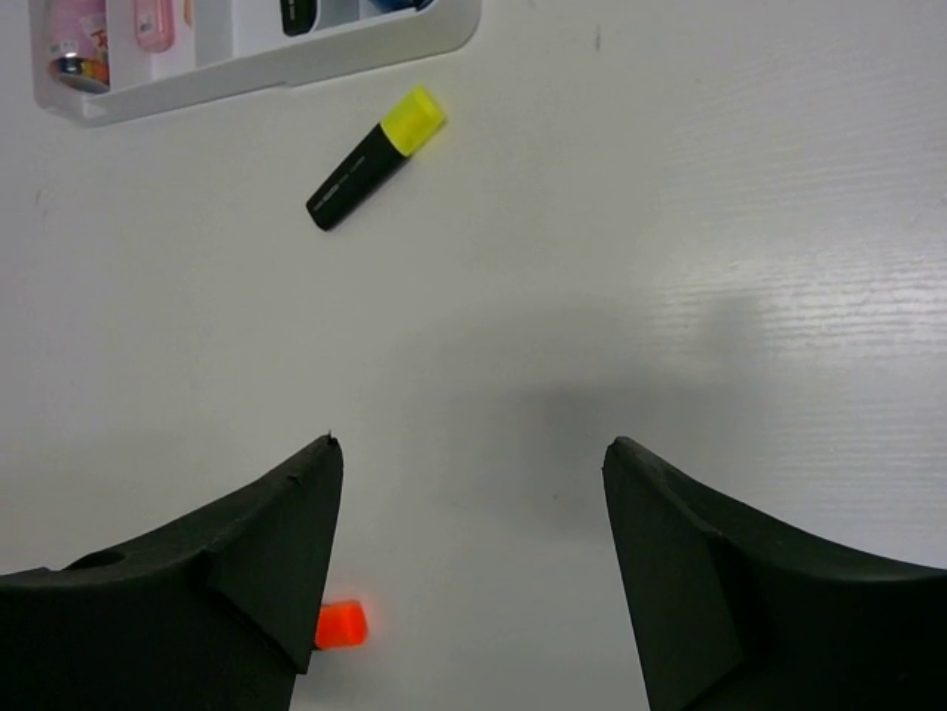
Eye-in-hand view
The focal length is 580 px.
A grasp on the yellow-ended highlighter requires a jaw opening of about 2.4 centimeters.
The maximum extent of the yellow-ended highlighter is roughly 10.4 centimeters.
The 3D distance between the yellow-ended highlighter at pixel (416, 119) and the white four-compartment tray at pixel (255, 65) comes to 11.3 centimeters.
